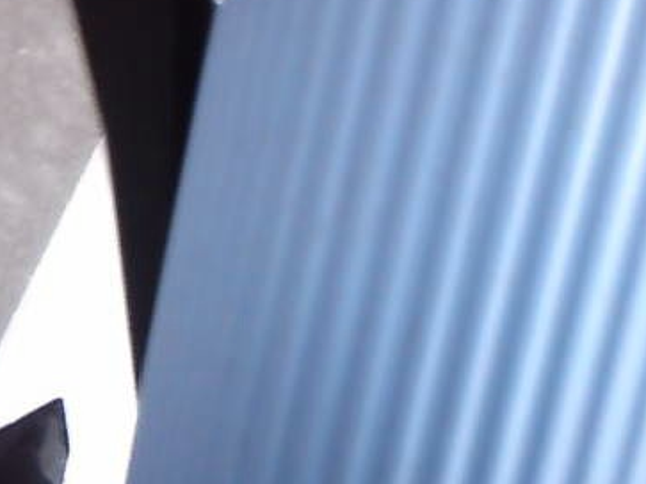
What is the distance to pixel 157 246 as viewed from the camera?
3.79 inches

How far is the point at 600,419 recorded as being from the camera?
0.061m

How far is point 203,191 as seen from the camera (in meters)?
0.075

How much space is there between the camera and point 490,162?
6.0cm

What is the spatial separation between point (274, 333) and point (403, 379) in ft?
0.037

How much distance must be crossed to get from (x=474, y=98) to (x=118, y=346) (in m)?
0.279

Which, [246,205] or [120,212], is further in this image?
[120,212]

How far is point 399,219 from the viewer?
0.061 meters

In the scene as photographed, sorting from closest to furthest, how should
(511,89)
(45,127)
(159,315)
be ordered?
(511,89)
(159,315)
(45,127)

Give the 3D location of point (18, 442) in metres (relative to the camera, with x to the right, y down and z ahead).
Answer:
(-0.038, 0.025, 0.107)

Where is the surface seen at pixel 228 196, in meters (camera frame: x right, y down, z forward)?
(-0.008, -0.004, 0.071)

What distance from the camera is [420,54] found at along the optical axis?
2.39 inches

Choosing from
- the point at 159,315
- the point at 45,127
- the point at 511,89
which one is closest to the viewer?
the point at 511,89

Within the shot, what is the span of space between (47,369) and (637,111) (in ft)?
0.883

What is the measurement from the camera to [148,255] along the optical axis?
0.318 feet

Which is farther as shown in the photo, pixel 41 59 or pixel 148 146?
pixel 41 59

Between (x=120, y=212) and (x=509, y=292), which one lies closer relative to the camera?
(x=509, y=292)

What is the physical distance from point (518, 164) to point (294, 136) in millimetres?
19

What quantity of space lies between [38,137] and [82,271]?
5.8cm

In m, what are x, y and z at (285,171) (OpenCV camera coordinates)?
(-0.003, -0.006, 0.067)

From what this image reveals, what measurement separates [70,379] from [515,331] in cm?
26.4

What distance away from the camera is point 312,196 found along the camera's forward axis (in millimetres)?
65

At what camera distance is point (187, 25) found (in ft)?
0.290
